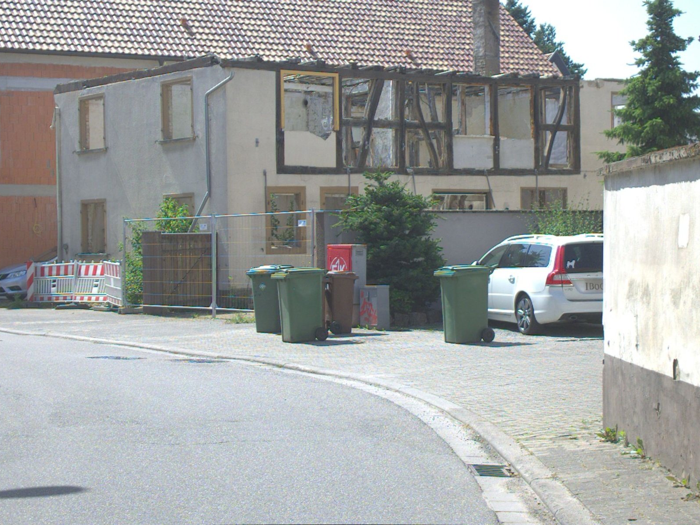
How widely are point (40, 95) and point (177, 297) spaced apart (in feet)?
43.0

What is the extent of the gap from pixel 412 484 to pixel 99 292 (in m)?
26.5

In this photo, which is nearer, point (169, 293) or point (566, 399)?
point (566, 399)

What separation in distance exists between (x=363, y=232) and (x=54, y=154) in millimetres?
18490

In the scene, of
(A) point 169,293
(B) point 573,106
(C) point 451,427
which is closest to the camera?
(C) point 451,427

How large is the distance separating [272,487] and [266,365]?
9651 millimetres

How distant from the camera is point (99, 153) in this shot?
37.0 m

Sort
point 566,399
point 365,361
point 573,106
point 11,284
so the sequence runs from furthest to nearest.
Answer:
point 573,106 > point 11,284 > point 365,361 > point 566,399

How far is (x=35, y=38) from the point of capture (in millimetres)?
41945

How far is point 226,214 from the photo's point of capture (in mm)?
28840

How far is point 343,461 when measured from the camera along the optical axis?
34.1 ft

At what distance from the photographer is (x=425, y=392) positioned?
15.1m

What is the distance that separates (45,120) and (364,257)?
1992cm

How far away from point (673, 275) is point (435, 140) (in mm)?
29624

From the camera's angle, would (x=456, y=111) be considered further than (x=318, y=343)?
Yes

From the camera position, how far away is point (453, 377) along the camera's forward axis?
1652 centimetres

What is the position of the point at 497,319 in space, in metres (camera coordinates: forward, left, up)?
(21.02, -2.06, -0.79)

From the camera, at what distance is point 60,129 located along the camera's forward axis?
139 ft

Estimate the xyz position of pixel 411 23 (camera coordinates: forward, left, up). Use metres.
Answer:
(50.15, -2.05, 7.95)

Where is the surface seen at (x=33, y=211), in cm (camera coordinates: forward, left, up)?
(4199, 888, 141)

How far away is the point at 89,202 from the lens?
37.5 metres

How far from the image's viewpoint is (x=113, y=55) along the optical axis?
4281cm

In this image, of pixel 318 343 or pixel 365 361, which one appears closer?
pixel 365 361
